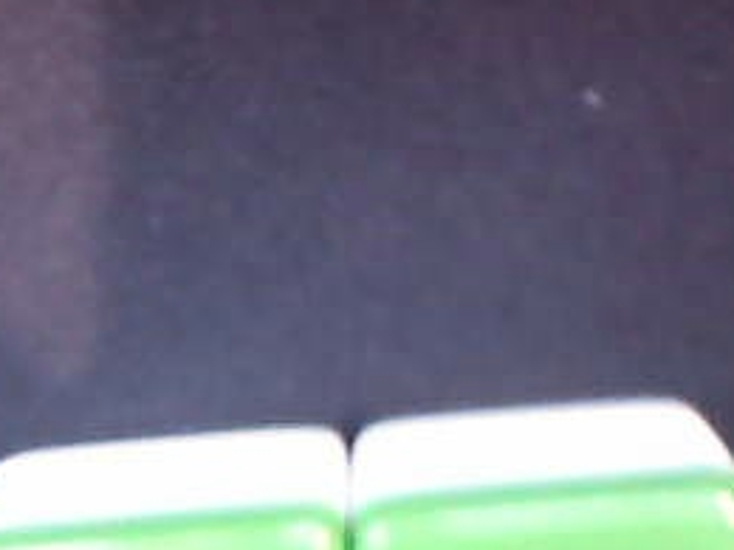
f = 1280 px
Q1. What's the distance from my viewpoint to the surface at (574, 246)? Report lengths in centimeters.
A1. 12.2

Q2. I'd like the distance from the camera to the surface at (673, 441). Report lengths in centimeters.
A2. 11.2

Q3. depth of the surface at (23, 1)
Report lengths in centimeters.
A3. 11.6

Q4. What's the distance from my viewpoint to the surface at (503, 461)? Report lengths in centimeters.
A4. 11.0

Q5. How far off is the surface at (568, 308) from whoever took this picture? Report lengths in centimeters.
A5. 12.4

